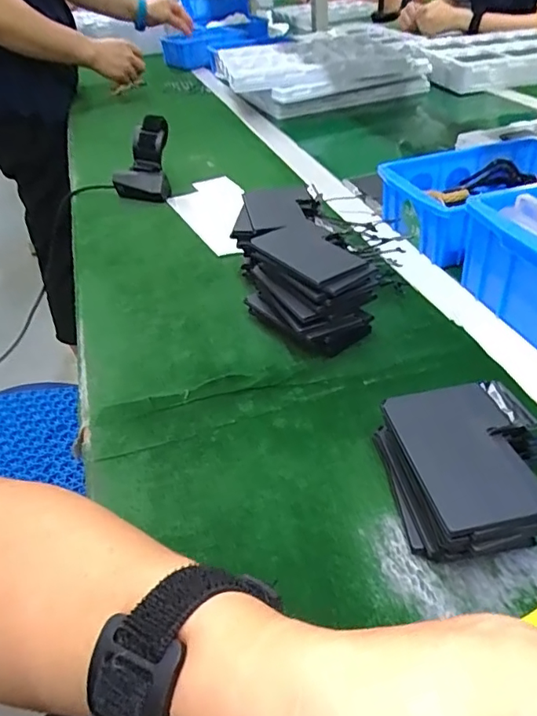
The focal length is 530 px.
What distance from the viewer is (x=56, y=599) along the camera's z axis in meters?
0.192

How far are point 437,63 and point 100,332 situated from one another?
904mm

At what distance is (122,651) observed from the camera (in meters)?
0.166

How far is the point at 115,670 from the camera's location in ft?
0.533

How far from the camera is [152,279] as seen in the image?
527mm

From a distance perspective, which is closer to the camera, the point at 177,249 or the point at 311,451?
the point at 311,451

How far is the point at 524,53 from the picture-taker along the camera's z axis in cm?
101.2

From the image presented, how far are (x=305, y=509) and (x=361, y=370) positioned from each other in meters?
0.130

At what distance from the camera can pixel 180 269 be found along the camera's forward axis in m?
0.535

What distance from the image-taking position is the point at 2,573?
20.9 cm

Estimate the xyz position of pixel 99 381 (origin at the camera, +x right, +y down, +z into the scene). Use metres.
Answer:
(-0.131, 0.018, 0.411)

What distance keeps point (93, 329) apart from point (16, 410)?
1.713 feet

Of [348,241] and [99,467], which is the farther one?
[348,241]

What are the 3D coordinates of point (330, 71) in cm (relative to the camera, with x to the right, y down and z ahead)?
(10.7, -49.1, 91.0)

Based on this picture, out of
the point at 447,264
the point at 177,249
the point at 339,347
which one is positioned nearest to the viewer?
the point at 339,347

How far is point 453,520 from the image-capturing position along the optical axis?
0.790ft

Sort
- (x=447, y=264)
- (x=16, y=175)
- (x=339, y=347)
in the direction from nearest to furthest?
(x=339, y=347)
(x=447, y=264)
(x=16, y=175)

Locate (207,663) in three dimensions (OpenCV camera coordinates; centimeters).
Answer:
(-1.7, 8.7, 15.1)

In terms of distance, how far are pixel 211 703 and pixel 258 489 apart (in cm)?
17.3

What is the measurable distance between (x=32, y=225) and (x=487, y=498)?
149.0 cm

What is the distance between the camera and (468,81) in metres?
0.997

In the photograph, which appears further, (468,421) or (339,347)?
(339,347)

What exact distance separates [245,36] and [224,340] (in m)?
1.420
